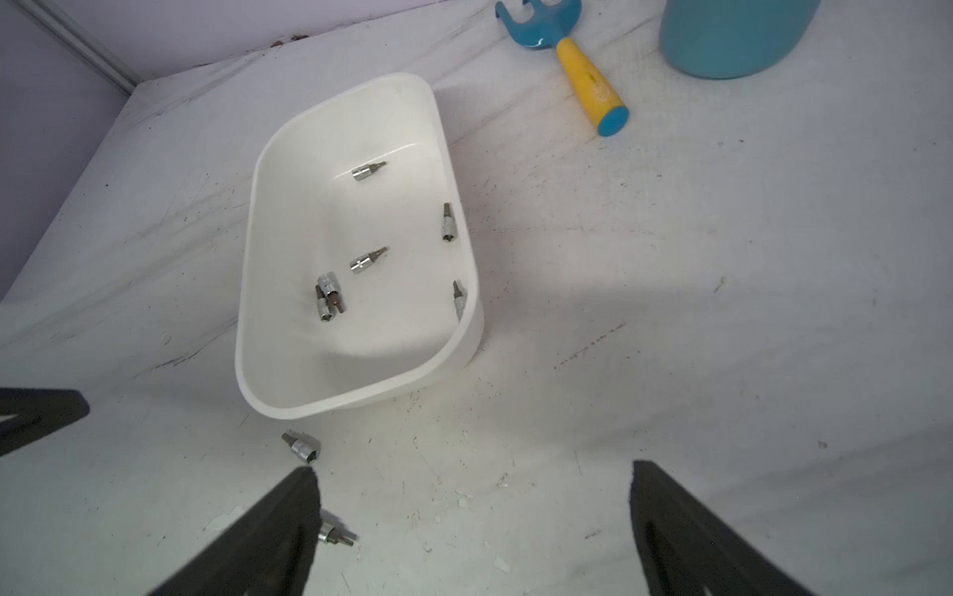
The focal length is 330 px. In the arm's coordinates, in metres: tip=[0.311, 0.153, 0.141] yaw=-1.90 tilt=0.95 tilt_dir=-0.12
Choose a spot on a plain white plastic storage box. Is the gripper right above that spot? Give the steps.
Plain white plastic storage box: pixel (309, 367)
Going straight down, the gripper lands at: (531, 475)
Offset right in the picture ≈ -0.165 m
Offset up in the picture ≈ 0.067 m
Picture right, in the arm's axes = (cos(yaw), sin(yaw)) = (cos(-1.90), sin(-1.90)) = (-0.323, -0.946)
Picture up, in the arm's axes = (-sin(yaw), cos(yaw)) = (0.946, -0.323)
Move = offset right × picture right + offset up × picture up = -0.165 × (-0.323, -0.946) + 0.067 × (0.946, -0.323) = (0.117, 0.134) m
Target = tip + move = (0.311, 0.153) + (0.117, 0.134) = (0.428, 0.287) m
Length of the move = √(0.117² + 0.134²) = 0.178 m
Lined up (within 0.02 m)? 0.178 ≥ 0.02, so no
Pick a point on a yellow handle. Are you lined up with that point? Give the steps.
Yellow handle: pixel (607, 110)
Going straight down, the gripper lands at: (531, 475)
Offset right in the picture ≈ 0.080 m
Offset up in the picture ≈ 0.234 m
Picture right, in the arm's axes = (cos(yaw), sin(yaw)) = (cos(-1.90), sin(-1.90)) = (-0.323, -0.946)
Picture up, in the arm's axes = (-sin(yaw), cos(yaw)) = (0.946, -0.323)
Move = offset right × picture right + offset up × picture up = 0.080 × (-0.323, -0.946) + 0.234 × (0.946, -0.323) = (0.196, -0.151) m
Target = tip + move = (0.311, 0.153) + (0.196, -0.151) = (0.507, 0.002) m
Length of the move = √(0.196² + (-0.151)²) = 0.247 m
Lined up (within 0.02 m)? 0.247 ≥ 0.02, so no
